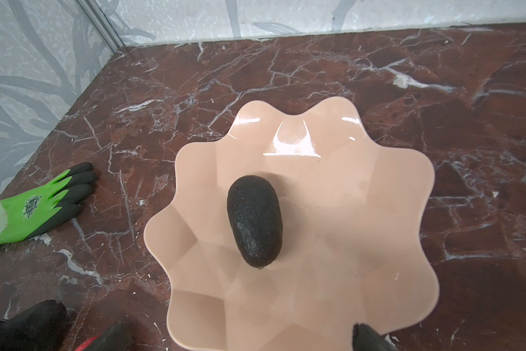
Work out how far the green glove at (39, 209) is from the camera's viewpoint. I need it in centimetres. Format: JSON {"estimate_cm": 38.7}
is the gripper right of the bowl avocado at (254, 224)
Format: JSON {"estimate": false}
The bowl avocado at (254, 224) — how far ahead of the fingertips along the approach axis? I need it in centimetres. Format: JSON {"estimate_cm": 12.2}
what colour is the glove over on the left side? it's bright green with black fingertips.
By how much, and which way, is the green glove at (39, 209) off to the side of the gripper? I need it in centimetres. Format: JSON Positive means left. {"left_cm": 32.9}
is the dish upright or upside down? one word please upright
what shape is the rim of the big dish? it's wavy and scalloped, a bit like a flower.
